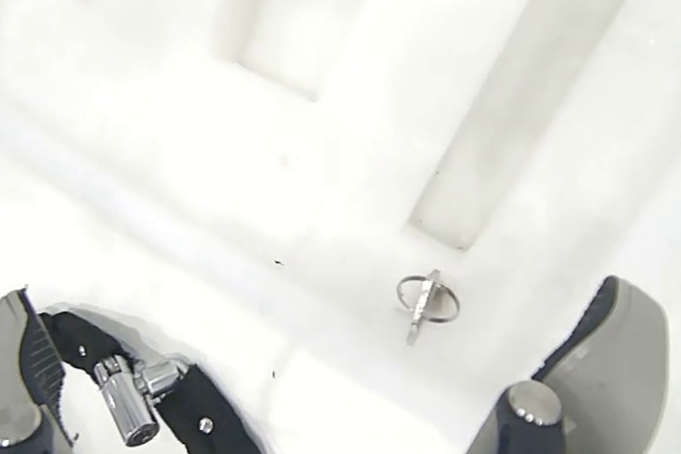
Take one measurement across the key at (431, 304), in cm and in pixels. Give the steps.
Real span: about 1.7 cm
Opposite edges: (408, 310), (457, 299)
Span in pixels = sqrt((457 - 408)^2 + (310 - 299)^2) = 50 px
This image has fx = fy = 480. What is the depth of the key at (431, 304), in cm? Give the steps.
Depth = focal length * real span / span in pixels = 480 * 1.7 / 50 = 16.3 cm
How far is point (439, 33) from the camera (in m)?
0.148
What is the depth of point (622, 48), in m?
0.127
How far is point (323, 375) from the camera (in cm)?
22.9
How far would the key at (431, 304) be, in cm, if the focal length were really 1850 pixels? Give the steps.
Depth = focal length * real span / span in pixels = 1850 * 1.7 / 50 = 62.9 cm
